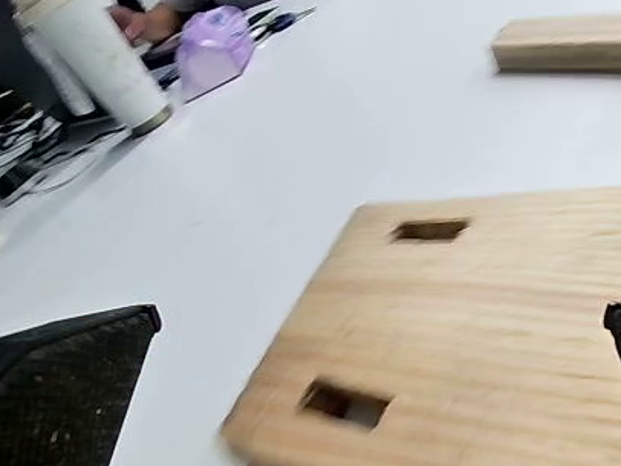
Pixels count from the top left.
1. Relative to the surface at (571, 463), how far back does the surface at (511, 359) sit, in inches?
1.2 inches
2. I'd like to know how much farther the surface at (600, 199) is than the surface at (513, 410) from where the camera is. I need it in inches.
1.8 inches
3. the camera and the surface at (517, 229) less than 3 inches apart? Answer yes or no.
no
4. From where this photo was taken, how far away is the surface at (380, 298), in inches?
7.6 inches
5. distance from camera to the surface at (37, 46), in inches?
23.6 inches
